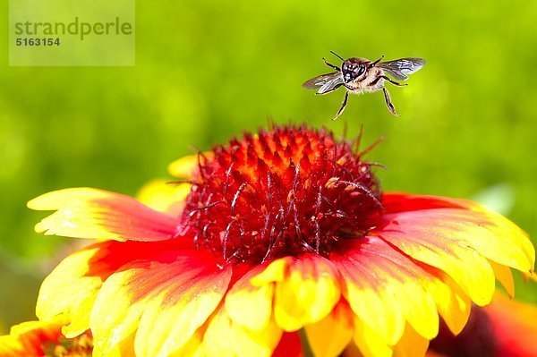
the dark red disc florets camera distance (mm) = 172
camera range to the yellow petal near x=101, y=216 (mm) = 175
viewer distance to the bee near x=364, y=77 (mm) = 168
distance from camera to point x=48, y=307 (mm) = 166
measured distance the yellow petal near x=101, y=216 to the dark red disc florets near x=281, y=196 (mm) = 27
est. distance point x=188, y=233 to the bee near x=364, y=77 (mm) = 38
